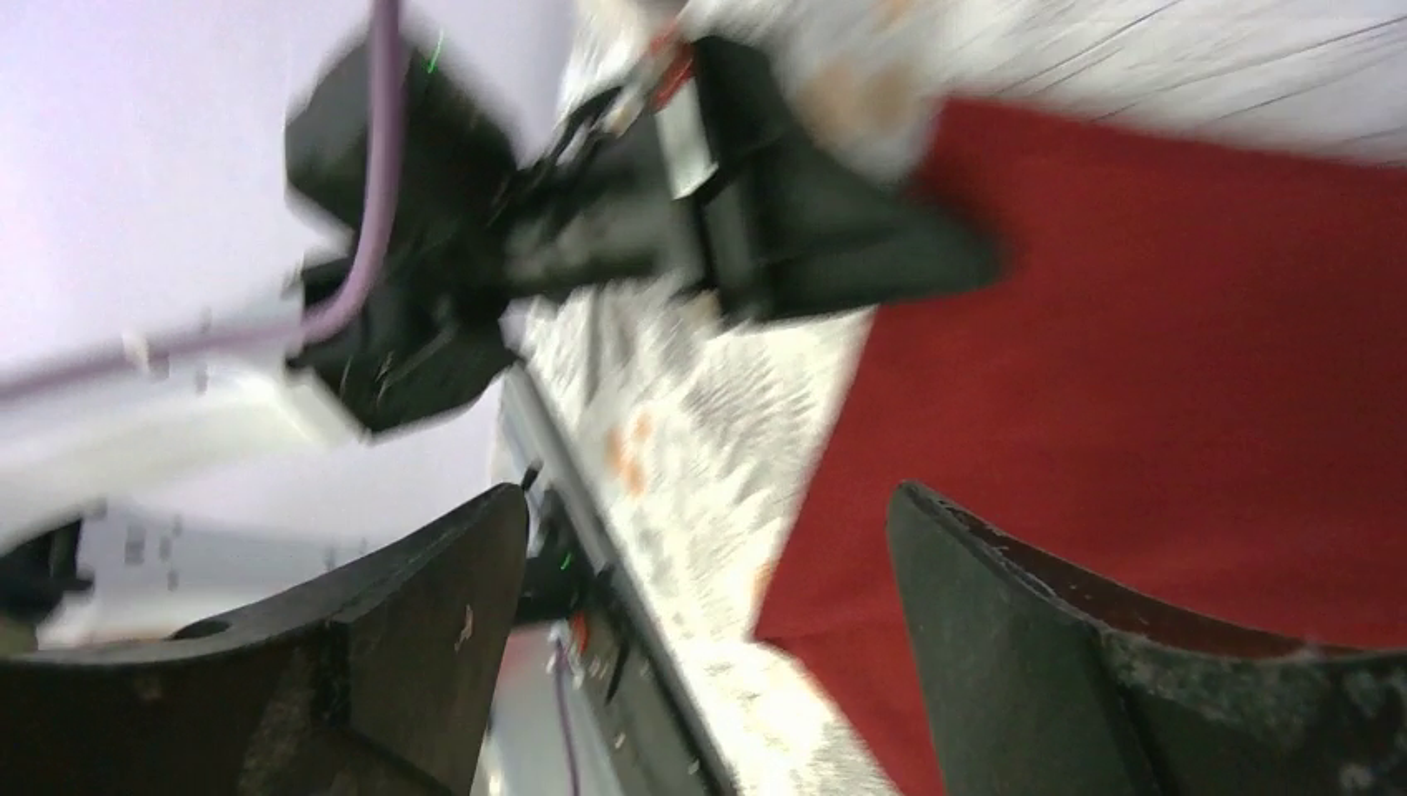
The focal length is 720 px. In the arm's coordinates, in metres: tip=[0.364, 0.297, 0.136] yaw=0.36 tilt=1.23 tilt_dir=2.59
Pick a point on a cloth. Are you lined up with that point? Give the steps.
Cloth: pixel (1145, 402)
Spot straight below the gripper: (1086, 458)
Offset right in the image ≈ 0.018 m
Offset up in the image ≈ 0.017 m
Image right, in the arm's axes = (cos(yaw), sin(yaw)) = (cos(0.36), sin(0.36)) = (0.936, 0.352)
Image up, in the arm's axes = (-sin(yaw), cos(yaw)) = (-0.352, 0.936)
Move = offset right × image right + offset up × image up = 0.018 × (0.936, 0.352) + 0.017 × (-0.352, 0.936) = (0.011, 0.022) m
Target = tip + move = (0.364, 0.297) + (0.011, 0.022) = (0.375, 0.319) m
Distance to move = √(0.011² + 0.022²) = 0.025 m
Lined up (within 0.02 m)? 0.025 ≥ 0.02, so no
